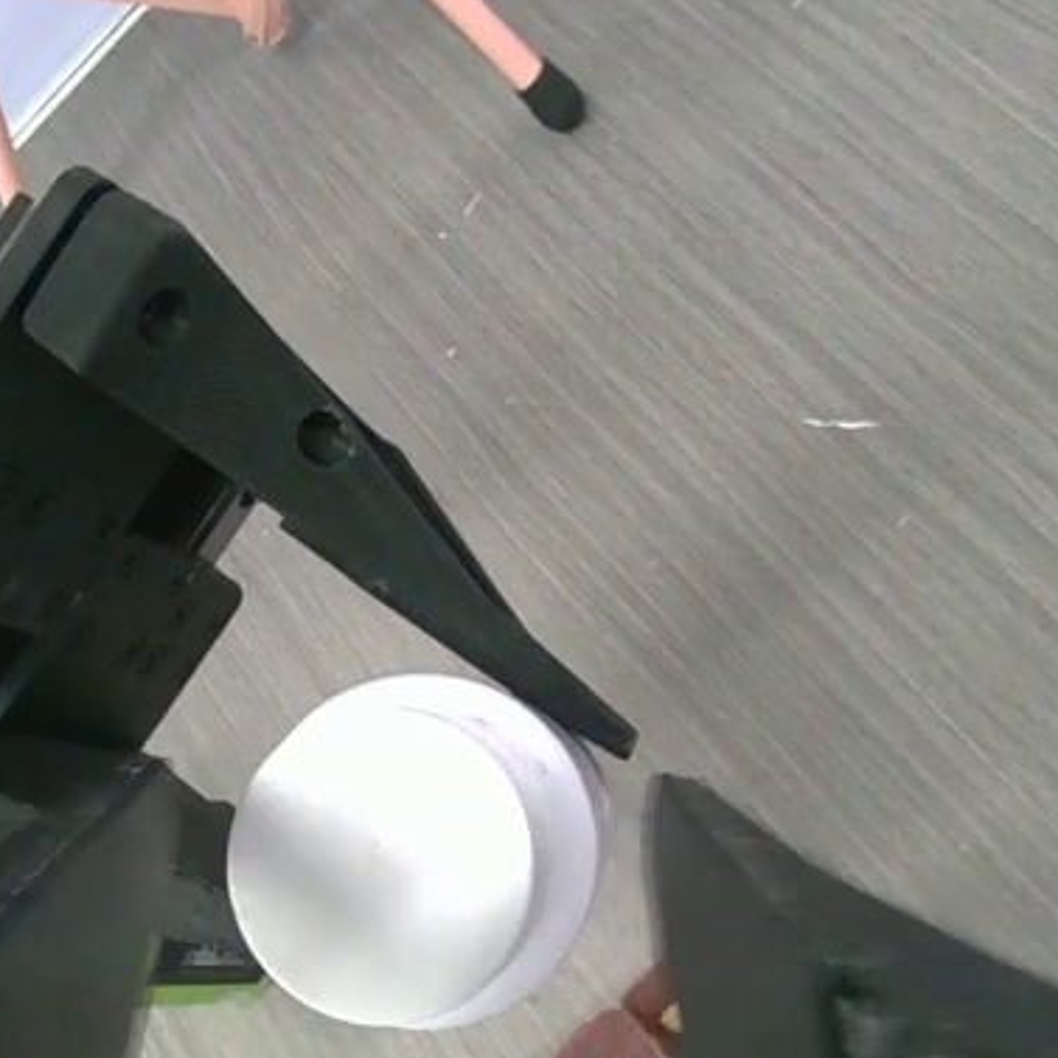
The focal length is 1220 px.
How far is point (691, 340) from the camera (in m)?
0.453
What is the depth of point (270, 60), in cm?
57.9
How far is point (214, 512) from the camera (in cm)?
22.0
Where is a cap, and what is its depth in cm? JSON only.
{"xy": [416, 851], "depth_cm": 14.7}
